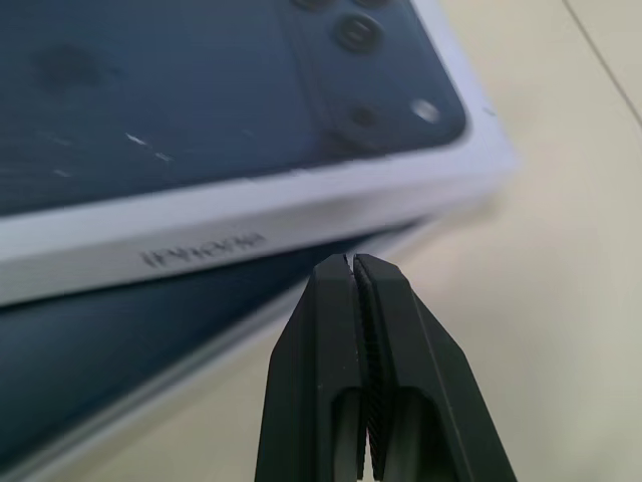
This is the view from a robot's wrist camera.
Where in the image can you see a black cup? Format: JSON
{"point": null}
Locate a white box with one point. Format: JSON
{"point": [181, 373]}
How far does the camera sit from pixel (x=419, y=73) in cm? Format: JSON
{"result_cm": 12.1}
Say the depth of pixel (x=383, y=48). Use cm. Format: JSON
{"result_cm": 12.1}
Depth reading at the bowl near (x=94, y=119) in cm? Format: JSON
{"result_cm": null}
